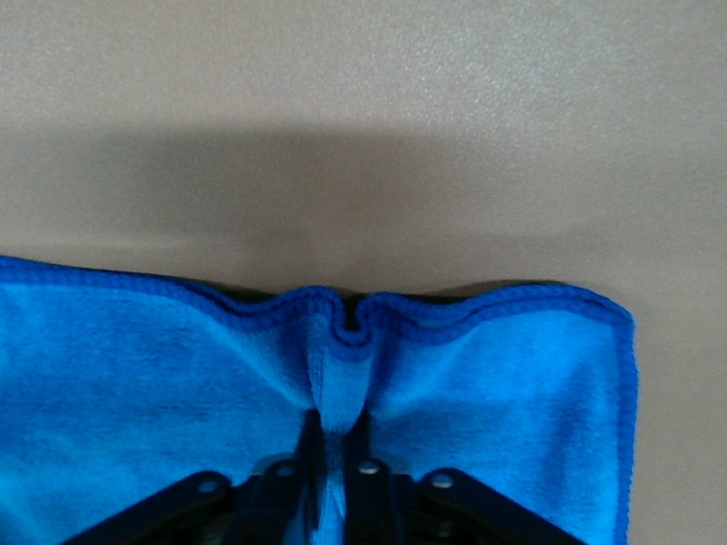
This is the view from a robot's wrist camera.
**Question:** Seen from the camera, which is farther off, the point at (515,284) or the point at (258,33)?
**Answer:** The point at (515,284).

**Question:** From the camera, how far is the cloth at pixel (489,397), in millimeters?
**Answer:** Approx. 145 mm.

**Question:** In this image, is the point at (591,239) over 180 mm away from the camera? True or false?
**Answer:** False.

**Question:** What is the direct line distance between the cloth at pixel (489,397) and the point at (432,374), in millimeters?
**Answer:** Approx. 22 mm.

